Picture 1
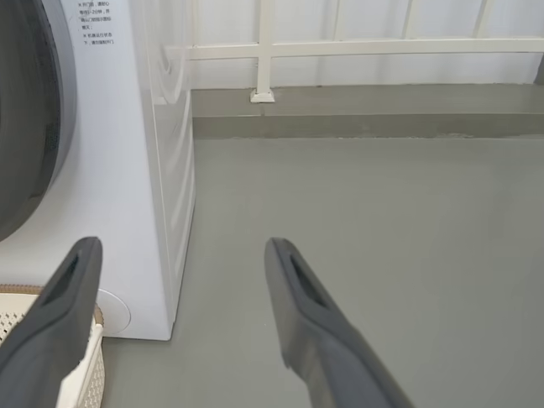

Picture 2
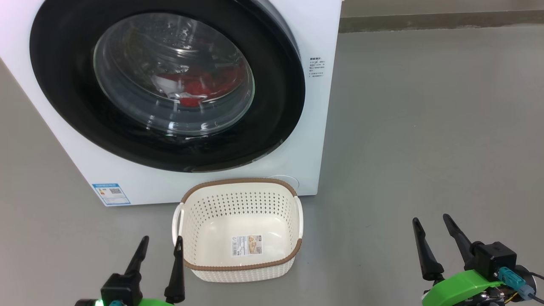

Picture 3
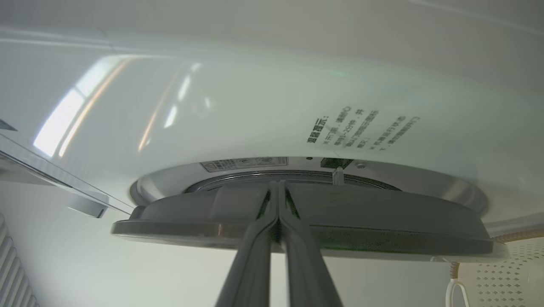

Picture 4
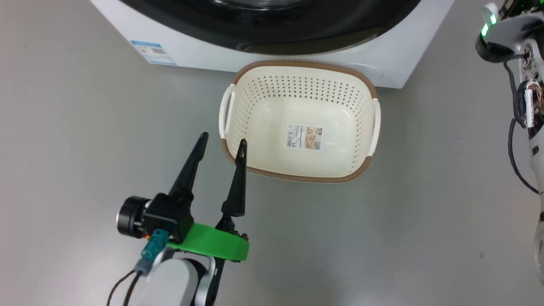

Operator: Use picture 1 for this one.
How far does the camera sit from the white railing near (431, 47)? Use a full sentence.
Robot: The camera is separated from the white railing near (431, 47) by 1.254 metres.
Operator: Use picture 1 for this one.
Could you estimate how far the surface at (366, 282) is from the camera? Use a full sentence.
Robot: The surface at (366, 282) is at a depth of 0.776 metres.
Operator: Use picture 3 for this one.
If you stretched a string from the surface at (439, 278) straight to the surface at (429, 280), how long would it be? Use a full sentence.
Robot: The direct distance between the surface at (439, 278) and the surface at (429, 280) works out to 0.045 metres.
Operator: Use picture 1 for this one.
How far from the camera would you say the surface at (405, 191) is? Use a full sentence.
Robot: The distance from the camera to the surface at (405, 191) is 1.028 metres.
